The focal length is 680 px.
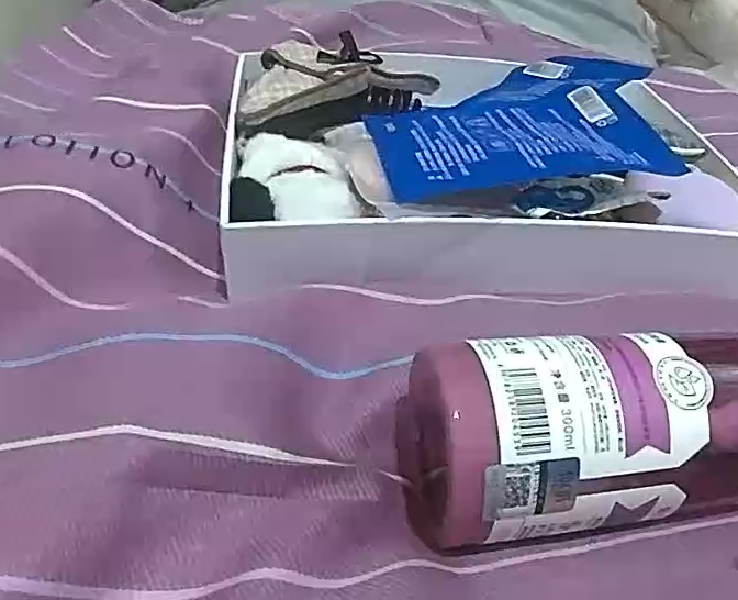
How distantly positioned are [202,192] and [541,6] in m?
0.654

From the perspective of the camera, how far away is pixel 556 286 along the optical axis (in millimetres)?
277

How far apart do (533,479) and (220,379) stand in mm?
91

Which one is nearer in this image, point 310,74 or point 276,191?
point 276,191

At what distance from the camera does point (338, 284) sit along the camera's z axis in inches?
10.36

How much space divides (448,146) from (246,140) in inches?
3.87

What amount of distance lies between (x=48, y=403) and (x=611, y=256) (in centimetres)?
22.1

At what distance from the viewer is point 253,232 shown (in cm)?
24.9

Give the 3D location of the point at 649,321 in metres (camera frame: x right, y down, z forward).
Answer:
(0.114, 0.005, 0.260)

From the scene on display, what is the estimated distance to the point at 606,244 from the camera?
270 millimetres

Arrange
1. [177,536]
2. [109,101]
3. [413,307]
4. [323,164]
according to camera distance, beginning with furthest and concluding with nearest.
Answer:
[109,101]
[323,164]
[413,307]
[177,536]

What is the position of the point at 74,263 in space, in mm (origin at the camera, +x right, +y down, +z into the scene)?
(-107, -17, 230)

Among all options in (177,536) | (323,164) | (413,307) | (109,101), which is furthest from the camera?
(109,101)

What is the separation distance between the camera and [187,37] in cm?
41.0

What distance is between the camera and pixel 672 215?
290 mm

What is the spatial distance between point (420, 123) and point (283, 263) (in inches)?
4.19

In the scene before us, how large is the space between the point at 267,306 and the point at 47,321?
0.076 metres

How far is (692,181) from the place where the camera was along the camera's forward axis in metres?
0.310

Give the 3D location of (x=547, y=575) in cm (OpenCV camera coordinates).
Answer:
(4.6, 6.9, 15.7)

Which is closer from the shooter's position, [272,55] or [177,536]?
[177,536]

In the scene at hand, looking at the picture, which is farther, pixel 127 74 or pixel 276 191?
pixel 127 74

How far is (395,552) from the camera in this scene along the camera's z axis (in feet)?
0.535

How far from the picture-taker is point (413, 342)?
0.234 m
